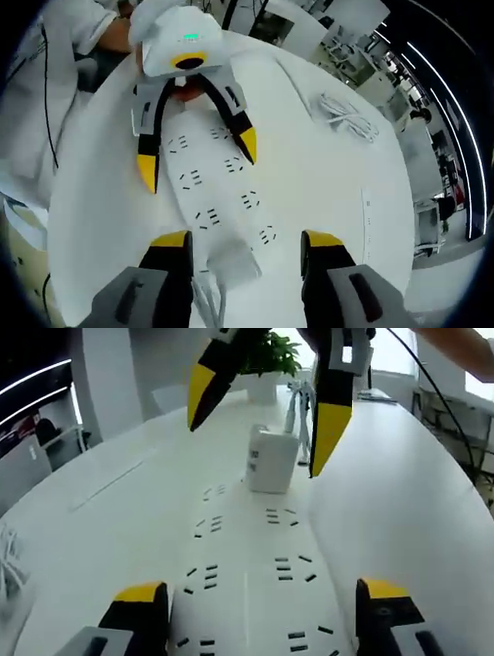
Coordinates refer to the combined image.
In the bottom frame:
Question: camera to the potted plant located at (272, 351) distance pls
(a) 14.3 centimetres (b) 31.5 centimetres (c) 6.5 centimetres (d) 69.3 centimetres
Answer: (d) 69.3 centimetres

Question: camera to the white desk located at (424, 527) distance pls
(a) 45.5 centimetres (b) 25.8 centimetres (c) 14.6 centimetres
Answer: (c) 14.6 centimetres

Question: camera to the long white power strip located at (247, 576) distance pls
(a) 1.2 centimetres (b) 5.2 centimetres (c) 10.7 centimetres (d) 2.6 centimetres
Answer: (c) 10.7 centimetres

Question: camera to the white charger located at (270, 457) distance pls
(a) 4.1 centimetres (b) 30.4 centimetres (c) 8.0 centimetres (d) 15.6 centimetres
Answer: (d) 15.6 centimetres

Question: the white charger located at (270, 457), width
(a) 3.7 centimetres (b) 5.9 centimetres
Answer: (a) 3.7 centimetres

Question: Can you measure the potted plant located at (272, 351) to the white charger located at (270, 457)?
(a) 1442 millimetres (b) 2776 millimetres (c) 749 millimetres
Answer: (c) 749 millimetres

